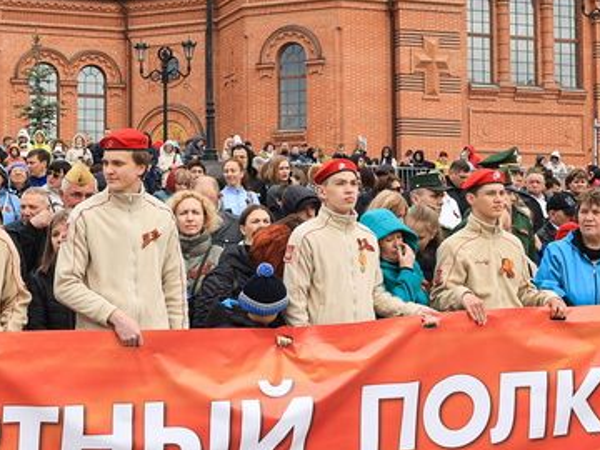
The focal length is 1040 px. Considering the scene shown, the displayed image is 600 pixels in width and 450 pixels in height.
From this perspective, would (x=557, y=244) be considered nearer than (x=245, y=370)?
No

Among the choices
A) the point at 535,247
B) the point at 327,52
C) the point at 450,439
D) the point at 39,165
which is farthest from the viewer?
the point at 327,52

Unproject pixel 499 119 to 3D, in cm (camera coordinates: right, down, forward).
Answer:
(599, -326, 3257)

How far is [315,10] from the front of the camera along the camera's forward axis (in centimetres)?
3089

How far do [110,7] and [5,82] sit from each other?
4502 millimetres

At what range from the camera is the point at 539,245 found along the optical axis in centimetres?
984

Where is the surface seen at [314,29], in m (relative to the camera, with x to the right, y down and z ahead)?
(0.40, -5.84, 30.91)

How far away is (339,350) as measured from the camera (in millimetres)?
5701

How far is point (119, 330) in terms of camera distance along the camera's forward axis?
512 centimetres

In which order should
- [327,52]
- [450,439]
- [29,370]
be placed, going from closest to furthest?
1. [29,370]
2. [450,439]
3. [327,52]

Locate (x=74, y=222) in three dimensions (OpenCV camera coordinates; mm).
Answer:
(-1180, -11, 5326)

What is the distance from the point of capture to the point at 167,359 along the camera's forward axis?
5318 millimetres

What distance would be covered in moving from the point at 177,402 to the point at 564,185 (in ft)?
41.2

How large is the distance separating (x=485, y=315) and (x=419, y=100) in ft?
84.4

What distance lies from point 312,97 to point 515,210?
2219 centimetres

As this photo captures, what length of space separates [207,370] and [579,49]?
30780 millimetres

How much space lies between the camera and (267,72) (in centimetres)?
3142

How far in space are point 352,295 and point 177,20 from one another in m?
29.6

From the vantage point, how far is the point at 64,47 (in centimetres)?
3397

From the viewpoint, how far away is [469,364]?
6017 millimetres

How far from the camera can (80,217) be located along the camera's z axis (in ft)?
17.5

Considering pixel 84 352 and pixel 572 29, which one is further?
pixel 572 29

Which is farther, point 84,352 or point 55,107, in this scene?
point 55,107
